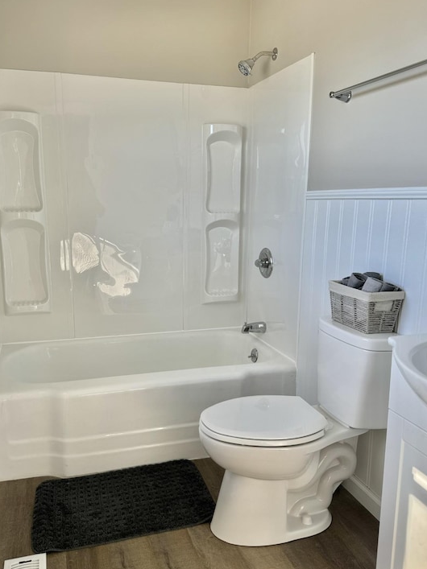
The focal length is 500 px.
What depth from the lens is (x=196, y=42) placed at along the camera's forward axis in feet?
9.73

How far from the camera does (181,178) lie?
3024 millimetres

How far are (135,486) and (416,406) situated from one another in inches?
55.0

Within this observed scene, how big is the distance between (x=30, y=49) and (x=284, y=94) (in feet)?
4.56

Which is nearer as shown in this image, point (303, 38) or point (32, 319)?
point (303, 38)

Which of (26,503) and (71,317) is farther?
(71,317)

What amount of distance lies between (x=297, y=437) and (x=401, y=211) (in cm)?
88

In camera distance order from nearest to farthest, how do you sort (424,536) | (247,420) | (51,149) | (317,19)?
(424,536), (247,420), (317,19), (51,149)

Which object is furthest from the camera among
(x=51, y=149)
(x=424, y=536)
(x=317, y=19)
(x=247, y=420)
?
(x=51, y=149)

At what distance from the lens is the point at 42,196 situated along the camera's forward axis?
277cm

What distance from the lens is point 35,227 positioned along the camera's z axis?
2798 millimetres

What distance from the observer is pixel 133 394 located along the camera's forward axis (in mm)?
2348

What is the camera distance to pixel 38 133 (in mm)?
2720

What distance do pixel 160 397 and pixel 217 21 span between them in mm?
2216

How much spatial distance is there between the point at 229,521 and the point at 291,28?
231 cm

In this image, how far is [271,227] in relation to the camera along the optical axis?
2.82 metres

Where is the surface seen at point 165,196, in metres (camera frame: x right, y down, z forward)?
(-0.29, -0.53, 3.01)

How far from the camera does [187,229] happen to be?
309 cm

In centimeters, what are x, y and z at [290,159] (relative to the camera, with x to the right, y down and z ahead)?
(39, -64, 256)

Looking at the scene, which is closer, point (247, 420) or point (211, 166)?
point (247, 420)

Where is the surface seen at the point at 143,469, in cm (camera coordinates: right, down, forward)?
(-33, 88, 237)

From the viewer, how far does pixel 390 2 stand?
1.83 m

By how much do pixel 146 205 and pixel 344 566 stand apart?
209 cm
